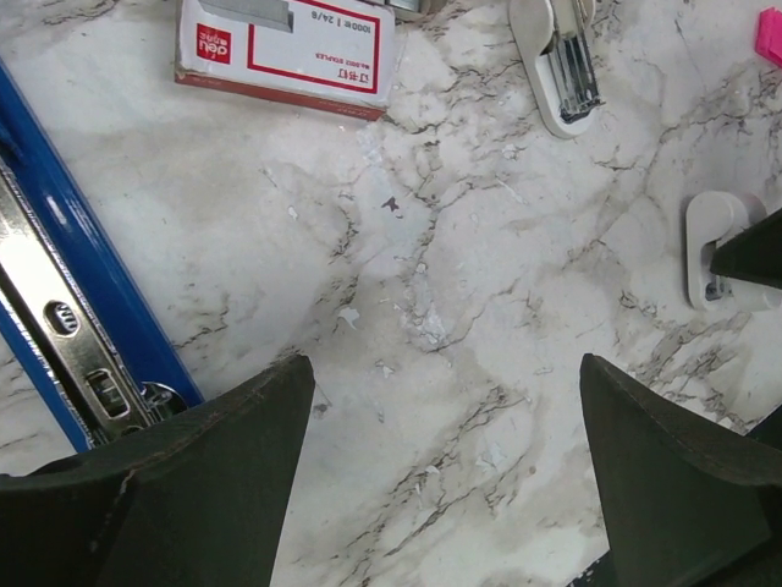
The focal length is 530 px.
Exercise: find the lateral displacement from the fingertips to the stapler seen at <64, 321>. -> left 10.0 centimeters
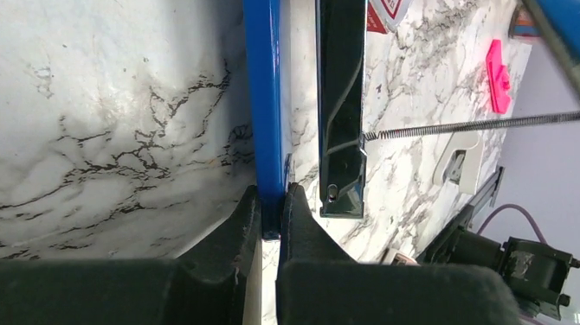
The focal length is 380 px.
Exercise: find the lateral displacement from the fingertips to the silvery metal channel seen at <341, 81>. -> right 2.3 centimeters
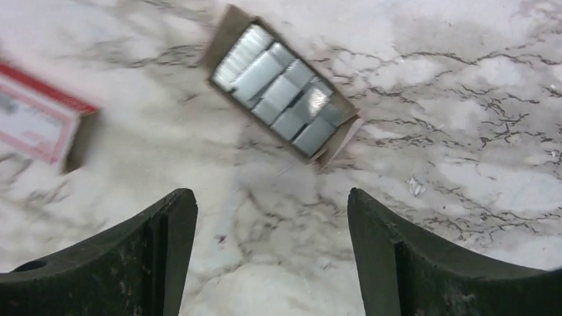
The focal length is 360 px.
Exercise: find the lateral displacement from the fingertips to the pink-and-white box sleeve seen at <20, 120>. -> left 13.1 centimeters
